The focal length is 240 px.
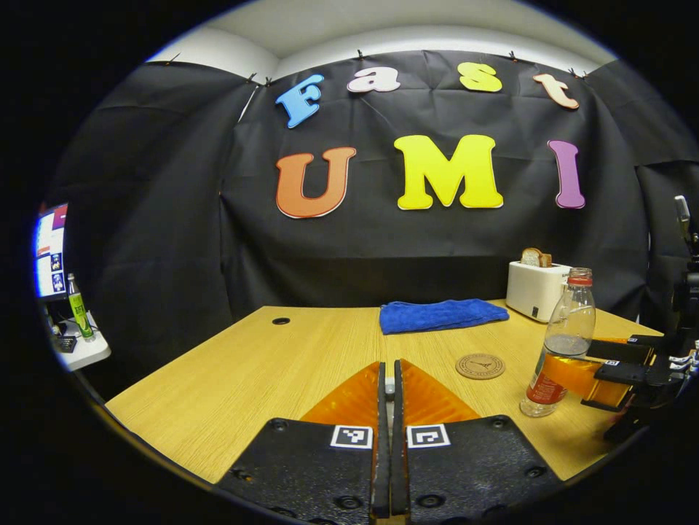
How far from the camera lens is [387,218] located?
0.654 metres

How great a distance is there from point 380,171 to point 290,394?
681mm

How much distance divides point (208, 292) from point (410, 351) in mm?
692

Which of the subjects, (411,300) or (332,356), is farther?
(411,300)

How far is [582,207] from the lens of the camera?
1.450 feet

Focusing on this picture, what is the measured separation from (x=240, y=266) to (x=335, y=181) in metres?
0.482

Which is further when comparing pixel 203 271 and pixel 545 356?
pixel 203 271

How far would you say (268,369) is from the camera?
1.140 feet

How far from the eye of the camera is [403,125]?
2.047 feet

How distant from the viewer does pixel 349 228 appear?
682mm

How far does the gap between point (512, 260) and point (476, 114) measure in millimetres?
590

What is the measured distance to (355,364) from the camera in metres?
0.367

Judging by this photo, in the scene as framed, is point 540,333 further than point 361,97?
No

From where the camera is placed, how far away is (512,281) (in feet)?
1.702

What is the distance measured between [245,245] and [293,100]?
0.727 metres

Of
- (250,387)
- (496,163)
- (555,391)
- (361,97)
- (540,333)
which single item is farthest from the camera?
(361,97)

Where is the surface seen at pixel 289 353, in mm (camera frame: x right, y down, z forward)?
(-125, 199, 412)

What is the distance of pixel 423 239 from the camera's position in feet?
2.061

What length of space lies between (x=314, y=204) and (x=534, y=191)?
0.713 metres

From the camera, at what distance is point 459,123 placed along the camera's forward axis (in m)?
0.567

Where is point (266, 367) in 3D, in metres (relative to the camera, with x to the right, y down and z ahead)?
(-0.156, 0.207, 0.352)

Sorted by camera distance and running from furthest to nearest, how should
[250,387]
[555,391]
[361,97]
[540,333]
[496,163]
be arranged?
[361,97]
[496,163]
[540,333]
[250,387]
[555,391]

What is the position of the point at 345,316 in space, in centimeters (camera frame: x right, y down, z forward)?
(-1.4, 16.6, 61.8)
